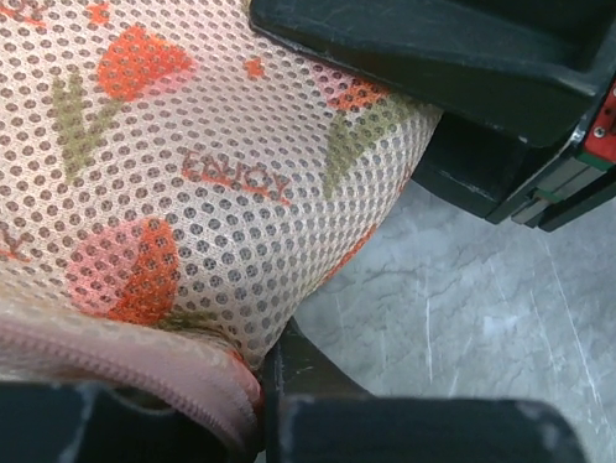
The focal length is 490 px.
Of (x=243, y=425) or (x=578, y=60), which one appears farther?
(x=578, y=60)

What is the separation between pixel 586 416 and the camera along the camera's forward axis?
23.0 cm

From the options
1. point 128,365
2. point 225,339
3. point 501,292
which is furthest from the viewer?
point 501,292

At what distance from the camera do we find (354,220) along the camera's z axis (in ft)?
0.373

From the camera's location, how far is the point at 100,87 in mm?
99

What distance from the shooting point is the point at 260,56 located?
12.1 centimetres

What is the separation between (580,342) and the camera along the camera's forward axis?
0.786ft

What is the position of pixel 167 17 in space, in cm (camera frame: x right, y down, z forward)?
(-3.3, -5.1, 11.3)

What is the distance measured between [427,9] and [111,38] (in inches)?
2.83

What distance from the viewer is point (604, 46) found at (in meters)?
0.093

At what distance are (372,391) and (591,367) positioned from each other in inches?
5.24

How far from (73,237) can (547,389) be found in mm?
212

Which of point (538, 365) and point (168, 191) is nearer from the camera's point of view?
point (168, 191)

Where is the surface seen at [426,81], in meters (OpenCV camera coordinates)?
(0.026, -0.033, 0.109)

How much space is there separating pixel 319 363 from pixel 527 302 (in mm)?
166

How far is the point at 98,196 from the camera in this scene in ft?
0.300

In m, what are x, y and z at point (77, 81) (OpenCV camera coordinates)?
(-0.048, -0.031, 0.098)

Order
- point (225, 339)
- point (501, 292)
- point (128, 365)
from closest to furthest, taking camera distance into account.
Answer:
1. point (128, 365)
2. point (225, 339)
3. point (501, 292)

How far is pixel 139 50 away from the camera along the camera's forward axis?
10.6 cm

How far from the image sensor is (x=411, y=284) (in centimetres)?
19.1

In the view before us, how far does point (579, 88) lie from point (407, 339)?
0.117 m

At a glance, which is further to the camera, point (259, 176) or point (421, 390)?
point (421, 390)

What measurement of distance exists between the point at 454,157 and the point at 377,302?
6.5 centimetres
